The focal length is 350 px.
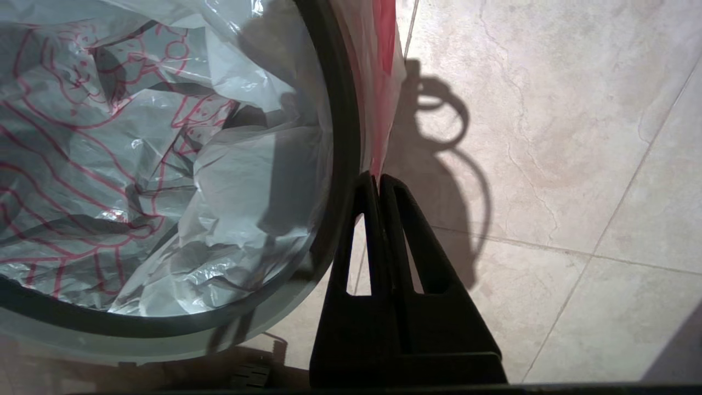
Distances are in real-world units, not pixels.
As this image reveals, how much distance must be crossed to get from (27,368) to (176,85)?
0.73 meters

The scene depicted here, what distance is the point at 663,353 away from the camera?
0.53m

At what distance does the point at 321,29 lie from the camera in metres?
0.12

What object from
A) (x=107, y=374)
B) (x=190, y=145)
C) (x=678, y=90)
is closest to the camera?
(x=190, y=145)

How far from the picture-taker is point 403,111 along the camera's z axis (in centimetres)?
40.3

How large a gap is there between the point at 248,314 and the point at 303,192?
0.209 ft

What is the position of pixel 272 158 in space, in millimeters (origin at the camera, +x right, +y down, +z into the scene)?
(-42, -21, 186)

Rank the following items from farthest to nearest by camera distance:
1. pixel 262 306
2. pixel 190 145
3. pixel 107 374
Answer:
pixel 107 374 → pixel 190 145 → pixel 262 306

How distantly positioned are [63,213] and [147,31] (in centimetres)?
13.3

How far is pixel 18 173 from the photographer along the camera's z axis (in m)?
0.21

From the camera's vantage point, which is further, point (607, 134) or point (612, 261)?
point (612, 261)

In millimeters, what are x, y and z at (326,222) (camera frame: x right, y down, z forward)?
(-10, 10, 148)

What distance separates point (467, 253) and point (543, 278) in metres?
0.12

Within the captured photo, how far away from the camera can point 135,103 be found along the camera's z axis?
254 mm

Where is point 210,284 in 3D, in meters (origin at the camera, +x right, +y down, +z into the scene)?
(-0.074, 0.045, 0.185)

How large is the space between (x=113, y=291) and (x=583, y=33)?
0.46m

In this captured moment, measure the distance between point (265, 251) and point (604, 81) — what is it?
0.40m

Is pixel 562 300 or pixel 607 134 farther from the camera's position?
pixel 562 300

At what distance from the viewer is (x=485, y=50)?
1.200ft

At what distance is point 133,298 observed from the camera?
0.20m

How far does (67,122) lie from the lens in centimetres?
22.9

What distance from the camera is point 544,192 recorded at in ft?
1.41
